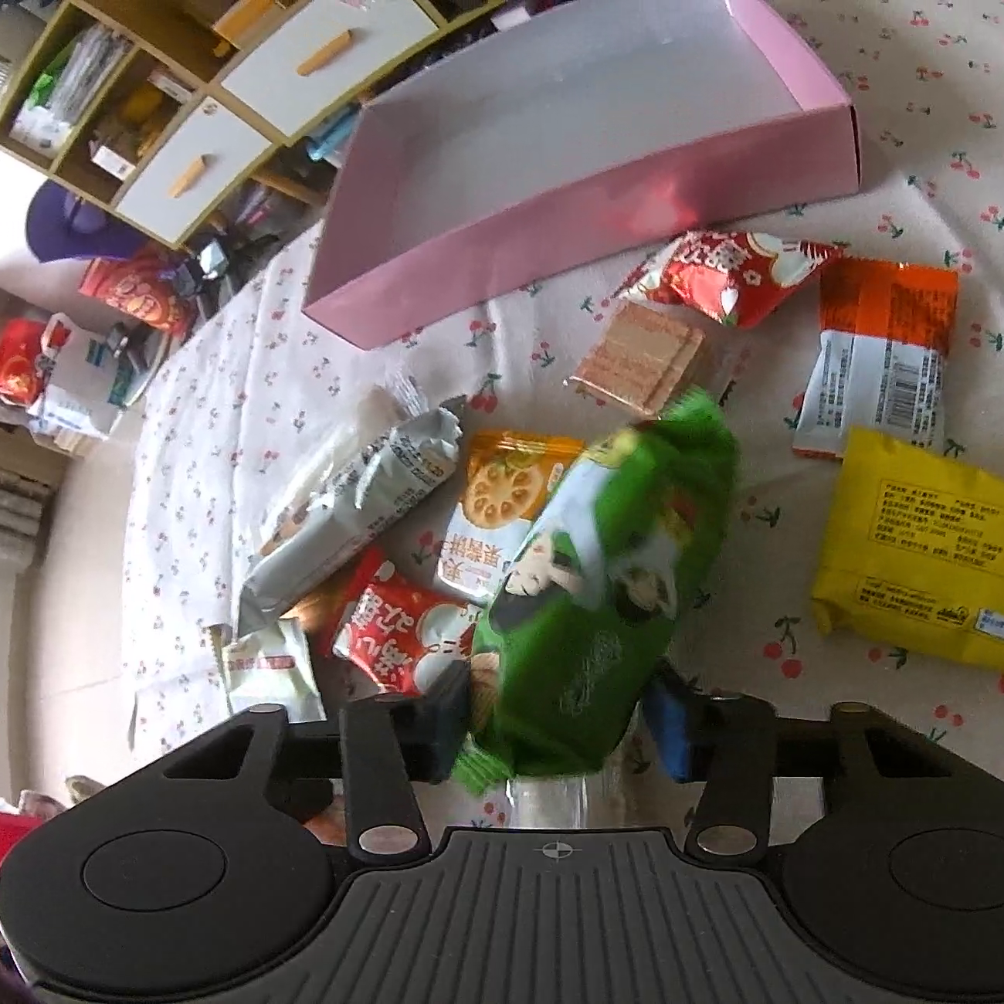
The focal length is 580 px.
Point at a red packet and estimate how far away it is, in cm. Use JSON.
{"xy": [396, 629], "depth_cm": 20.0}
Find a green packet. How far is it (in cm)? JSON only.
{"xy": [572, 635], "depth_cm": 10.9}
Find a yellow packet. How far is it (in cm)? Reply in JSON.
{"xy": [945, 559], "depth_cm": 12.9}
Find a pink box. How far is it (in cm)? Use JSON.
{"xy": [594, 130], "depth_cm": 25.5}
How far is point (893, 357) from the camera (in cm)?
15.5
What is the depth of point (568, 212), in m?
0.194
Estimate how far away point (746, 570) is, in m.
0.174
